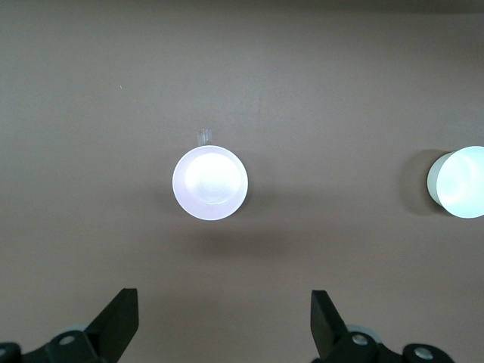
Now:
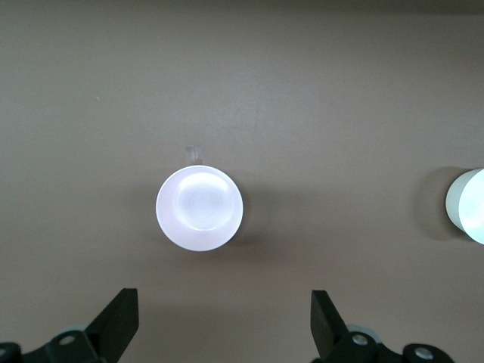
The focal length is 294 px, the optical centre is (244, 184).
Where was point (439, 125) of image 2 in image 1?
[421, 113]
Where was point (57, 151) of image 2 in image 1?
[86, 133]
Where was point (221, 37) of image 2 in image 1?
[230, 33]
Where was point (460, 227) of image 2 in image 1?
[440, 203]
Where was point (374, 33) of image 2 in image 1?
[365, 30]
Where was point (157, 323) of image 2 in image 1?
[171, 286]
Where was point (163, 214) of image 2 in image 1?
[178, 189]
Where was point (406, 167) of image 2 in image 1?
[392, 150]
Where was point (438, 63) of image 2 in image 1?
[421, 57]
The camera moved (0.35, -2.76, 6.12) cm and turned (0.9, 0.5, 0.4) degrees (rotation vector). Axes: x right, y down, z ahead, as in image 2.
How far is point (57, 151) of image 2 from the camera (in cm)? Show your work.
Match in image 1: (86, 133)
Lens distortion: small
Without the rotation = (86, 133) rotated by (-0.9, -0.5, -0.4) degrees = (83, 139)
Disparity in x = 83 - 57 = 26 px
Pixels from centre = 83 - 244 = -161 px
Depth = (focal length * move right - pixels from centre * move ahead) / disparity = (294 * 0.35 - (-161) * 6.12) / 26 = (102.9 - (-985.32)) / 26 = 1088.22 / 26 = 41.9 cm
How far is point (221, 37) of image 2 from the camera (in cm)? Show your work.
Match in image 1: (230, 33)
Lens distortion: small
Without the rotation = (230, 33) rotated by (-0.9, -0.5, -0.4) degrees = (227, 39)
Disparity in x = 227 - 221 = 6 px, too small to triangulate
Depth by eye ~ 41.9 cm
